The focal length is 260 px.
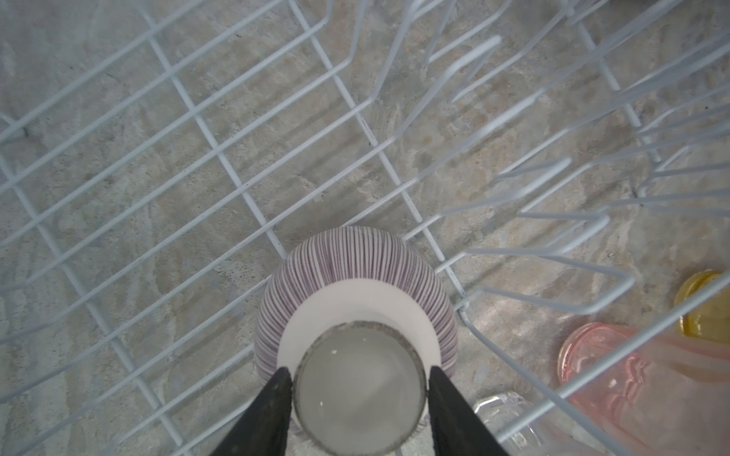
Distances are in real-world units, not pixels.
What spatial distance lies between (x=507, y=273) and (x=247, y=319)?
0.605 ft

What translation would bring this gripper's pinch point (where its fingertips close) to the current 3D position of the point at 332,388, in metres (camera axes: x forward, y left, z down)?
(-0.002, 0.009, 0.001)

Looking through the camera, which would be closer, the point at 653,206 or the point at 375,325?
the point at 375,325

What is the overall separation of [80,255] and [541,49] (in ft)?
1.133

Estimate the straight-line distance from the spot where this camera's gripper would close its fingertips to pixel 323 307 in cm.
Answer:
2.8

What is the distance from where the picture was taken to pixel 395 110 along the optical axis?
0.585ft

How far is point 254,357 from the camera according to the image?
0.398ft

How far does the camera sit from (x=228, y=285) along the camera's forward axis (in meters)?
0.175

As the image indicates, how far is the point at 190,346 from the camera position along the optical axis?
174 mm

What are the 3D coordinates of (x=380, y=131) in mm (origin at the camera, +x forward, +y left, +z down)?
(178, -15, -67)

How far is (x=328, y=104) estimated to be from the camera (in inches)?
6.96

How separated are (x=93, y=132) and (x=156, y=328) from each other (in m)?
0.131

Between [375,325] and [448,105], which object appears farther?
[448,105]

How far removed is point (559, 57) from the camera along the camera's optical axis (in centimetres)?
18.1

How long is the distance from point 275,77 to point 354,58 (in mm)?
56

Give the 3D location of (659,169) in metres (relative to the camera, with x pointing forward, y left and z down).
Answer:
(0.184, -0.216, -0.044)

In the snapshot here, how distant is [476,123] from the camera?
0.180 metres

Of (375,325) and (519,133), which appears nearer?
(375,325)

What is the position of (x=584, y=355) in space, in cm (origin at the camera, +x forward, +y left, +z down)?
(18.0, -16.0, 8.0)

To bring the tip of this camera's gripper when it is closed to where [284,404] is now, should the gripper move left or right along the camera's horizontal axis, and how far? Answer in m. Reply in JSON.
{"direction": "left", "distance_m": 0.024}

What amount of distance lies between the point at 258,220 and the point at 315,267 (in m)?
0.078

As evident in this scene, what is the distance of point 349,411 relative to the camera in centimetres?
9.2

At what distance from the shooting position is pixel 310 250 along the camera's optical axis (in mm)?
123

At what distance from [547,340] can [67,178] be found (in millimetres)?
348

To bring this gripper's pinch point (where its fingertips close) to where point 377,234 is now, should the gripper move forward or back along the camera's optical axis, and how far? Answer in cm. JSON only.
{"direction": "forward", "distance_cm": 3.2}
